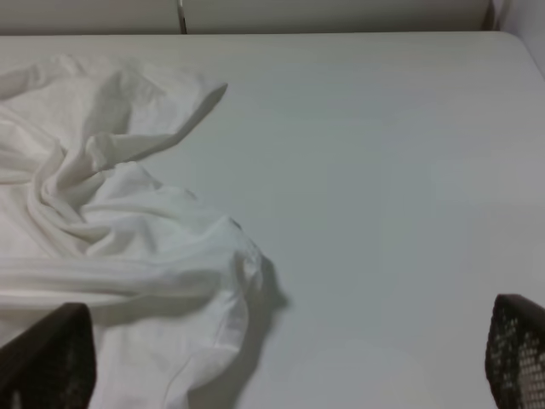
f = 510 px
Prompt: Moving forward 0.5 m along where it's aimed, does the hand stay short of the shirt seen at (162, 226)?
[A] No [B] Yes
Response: A

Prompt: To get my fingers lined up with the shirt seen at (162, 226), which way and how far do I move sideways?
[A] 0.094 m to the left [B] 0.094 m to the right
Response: A

